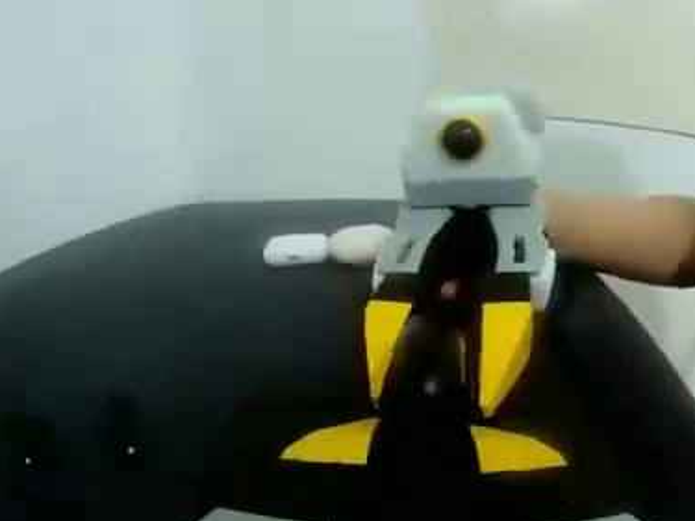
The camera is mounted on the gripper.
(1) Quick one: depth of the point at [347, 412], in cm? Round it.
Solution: It's about 15 centimetres away.
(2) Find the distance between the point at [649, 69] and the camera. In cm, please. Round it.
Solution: Maybe 48 centimetres.
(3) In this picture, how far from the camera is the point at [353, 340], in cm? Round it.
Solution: I'd say 21 centimetres.
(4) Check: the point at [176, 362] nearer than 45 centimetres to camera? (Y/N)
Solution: Y
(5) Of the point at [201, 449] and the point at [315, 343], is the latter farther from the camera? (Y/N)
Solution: Y
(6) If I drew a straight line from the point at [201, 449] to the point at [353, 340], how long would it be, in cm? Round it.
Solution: I get 10 centimetres.
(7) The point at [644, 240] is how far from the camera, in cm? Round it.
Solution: 25 centimetres.
